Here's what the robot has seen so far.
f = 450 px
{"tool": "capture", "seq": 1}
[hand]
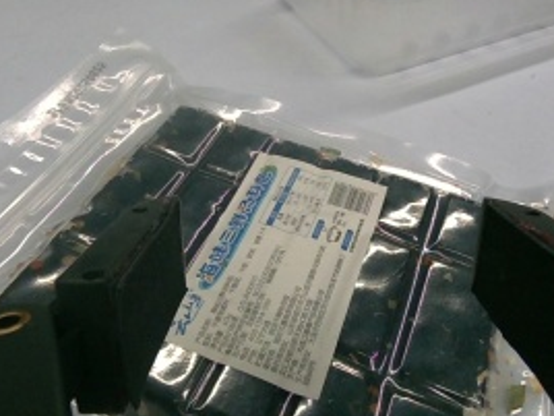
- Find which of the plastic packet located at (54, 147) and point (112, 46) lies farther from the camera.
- The farther one is point (112, 46).
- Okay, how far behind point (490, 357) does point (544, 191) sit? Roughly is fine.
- Depth difference is 3 inches.
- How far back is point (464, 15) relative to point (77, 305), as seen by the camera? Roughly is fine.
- 8 inches farther.
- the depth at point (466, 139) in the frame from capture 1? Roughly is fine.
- Somewhere near 9 inches.
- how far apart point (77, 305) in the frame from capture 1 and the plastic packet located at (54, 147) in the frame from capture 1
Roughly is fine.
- About 8 inches apart.
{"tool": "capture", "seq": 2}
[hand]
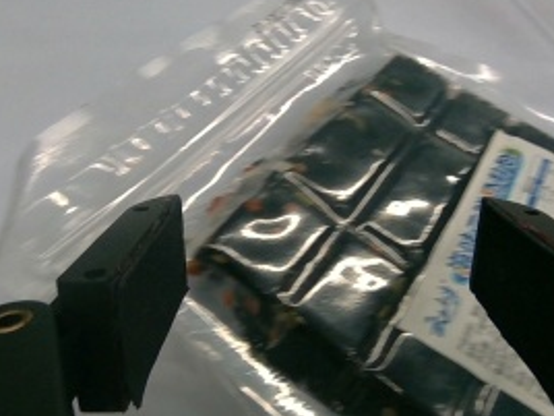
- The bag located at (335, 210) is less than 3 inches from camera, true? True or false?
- False.
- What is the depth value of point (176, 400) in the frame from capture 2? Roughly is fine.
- 5 inches from the camera.
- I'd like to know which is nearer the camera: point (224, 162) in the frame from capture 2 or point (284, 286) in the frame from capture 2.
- Going with point (284, 286) in the frame from capture 2.
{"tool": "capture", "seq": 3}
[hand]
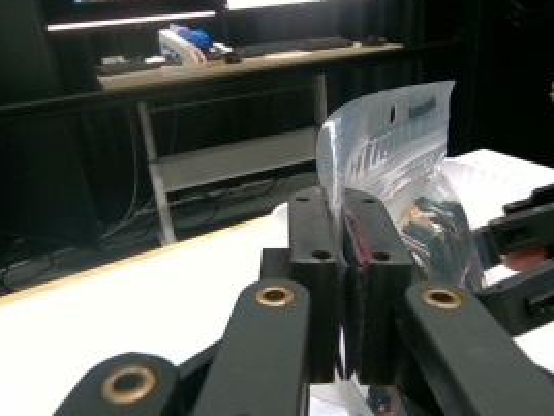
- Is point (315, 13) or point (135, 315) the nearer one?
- It's point (135, 315).
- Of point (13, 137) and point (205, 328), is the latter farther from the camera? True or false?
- False.
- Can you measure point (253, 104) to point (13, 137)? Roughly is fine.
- About 38 inches, straight-line.
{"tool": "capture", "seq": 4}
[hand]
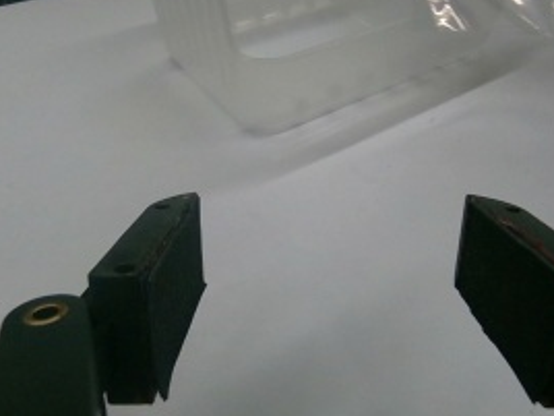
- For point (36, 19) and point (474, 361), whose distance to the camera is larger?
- Point (36, 19), it's more distant.
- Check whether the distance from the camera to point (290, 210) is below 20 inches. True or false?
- True.
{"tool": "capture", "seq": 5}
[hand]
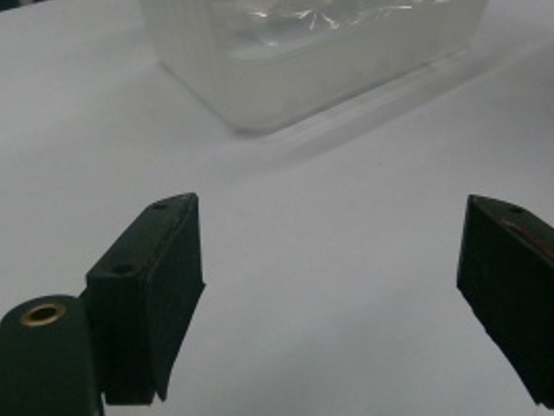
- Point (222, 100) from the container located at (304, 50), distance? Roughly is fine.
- They're about 2 inches apart.
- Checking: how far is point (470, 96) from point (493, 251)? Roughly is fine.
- They're about 9 inches apart.
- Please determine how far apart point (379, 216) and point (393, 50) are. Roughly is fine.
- ~5 inches
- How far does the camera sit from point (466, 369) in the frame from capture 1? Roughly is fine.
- Roughly 6 inches from the viewpoint.
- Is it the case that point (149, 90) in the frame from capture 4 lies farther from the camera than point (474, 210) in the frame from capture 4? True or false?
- True.
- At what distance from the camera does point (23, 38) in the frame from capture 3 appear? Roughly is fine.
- Looks like 57 inches.
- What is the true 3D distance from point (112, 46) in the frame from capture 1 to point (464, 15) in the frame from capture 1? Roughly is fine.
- 9 inches or so.
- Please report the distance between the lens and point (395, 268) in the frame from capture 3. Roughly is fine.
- Around 3 inches.
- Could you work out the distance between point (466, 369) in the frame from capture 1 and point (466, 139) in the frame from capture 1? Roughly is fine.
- Close to 5 inches.
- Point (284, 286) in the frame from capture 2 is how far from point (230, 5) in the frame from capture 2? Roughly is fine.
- approx 7 inches
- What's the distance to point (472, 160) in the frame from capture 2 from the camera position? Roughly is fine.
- About 6 inches from the camera.
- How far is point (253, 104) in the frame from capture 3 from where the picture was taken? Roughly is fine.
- The camera is 80 inches from point (253, 104) in the frame from capture 3.
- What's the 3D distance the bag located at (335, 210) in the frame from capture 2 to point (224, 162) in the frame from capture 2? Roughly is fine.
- ~2 inches
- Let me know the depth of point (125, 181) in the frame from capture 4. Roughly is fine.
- Estimated at 9 inches.
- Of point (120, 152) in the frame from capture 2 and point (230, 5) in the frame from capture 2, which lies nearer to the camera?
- I'd say point (120, 152) in the frame from capture 2.
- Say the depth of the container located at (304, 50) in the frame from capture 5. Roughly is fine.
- That's 9 inches.
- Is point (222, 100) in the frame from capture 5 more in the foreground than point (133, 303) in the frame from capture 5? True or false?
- False.
